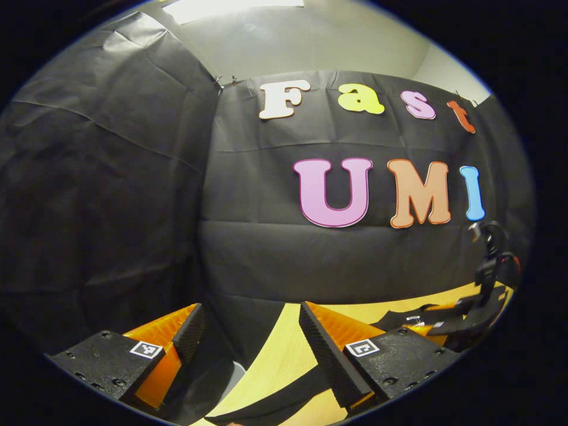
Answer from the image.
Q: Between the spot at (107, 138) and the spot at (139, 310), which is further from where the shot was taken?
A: the spot at (139, 310)
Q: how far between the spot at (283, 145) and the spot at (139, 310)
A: 86.2 centimetres
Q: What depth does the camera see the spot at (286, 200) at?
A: 73.1 centimetres
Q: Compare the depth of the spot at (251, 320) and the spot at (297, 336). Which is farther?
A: the spot at (251, 320)
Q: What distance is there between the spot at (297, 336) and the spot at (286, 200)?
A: 54.5 centimetres
